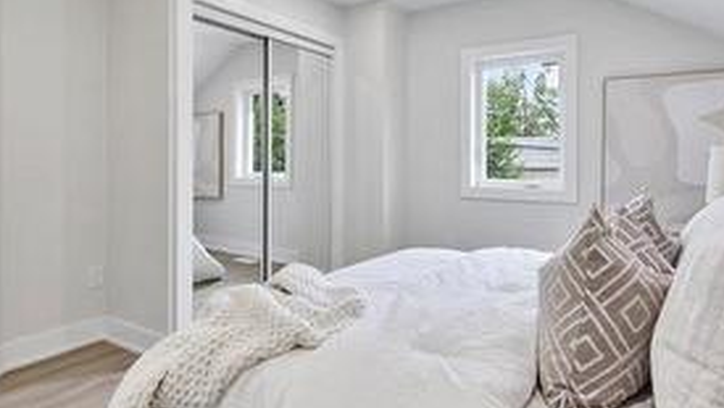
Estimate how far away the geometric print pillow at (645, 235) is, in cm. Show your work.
Edges: (628, 200), (673, 268)
Physical span ≈ 27.8 cm
Span in pixels = sqrt((673 - 628)^2 + (268 - 200)^2) = 82 px
Focal length ≈ 510 px
Distance = focal length * physical span / span in pixels = 510 * 27.8 / 82 = 172.9 cm
